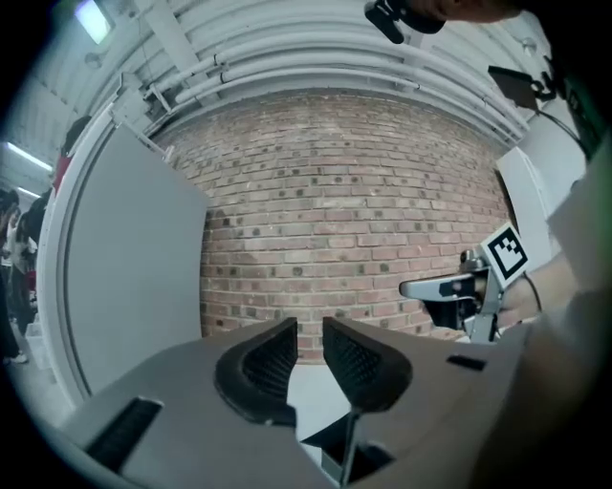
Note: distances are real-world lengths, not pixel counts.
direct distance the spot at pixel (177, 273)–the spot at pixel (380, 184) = 95 centimeters
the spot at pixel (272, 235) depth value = 62 centimeters
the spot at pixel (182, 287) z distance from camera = 44 centimeters
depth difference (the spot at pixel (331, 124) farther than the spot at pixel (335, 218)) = 10 centimeters
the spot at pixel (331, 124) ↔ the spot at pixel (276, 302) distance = 102 centimeters
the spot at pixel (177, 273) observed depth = 42 centimeters
